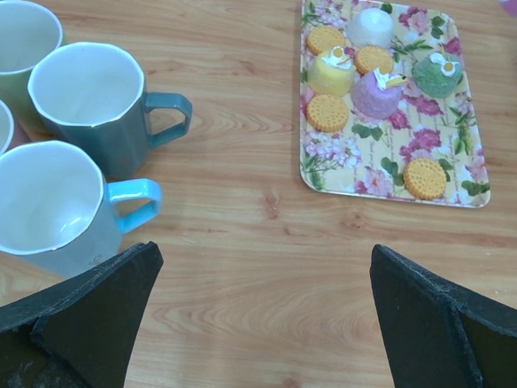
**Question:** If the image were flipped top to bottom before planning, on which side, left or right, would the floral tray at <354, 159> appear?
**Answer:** right

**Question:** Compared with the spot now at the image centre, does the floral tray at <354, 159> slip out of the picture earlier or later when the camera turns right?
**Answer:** later

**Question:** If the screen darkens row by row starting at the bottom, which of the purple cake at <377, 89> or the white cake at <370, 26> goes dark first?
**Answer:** the purple cake

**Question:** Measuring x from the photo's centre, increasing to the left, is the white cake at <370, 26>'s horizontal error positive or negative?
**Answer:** negative

